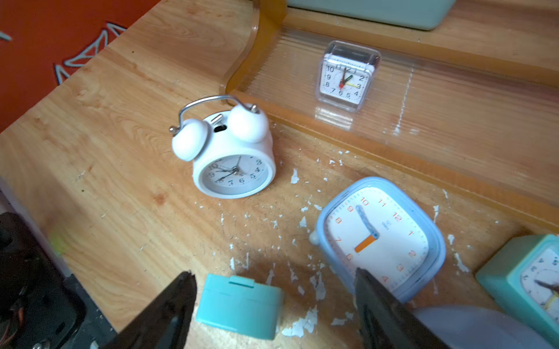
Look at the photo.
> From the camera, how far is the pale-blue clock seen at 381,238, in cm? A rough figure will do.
18
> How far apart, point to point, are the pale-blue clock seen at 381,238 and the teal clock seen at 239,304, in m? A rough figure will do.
0.13
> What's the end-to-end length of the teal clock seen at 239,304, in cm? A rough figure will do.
6
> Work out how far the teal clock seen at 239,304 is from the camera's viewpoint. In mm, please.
142
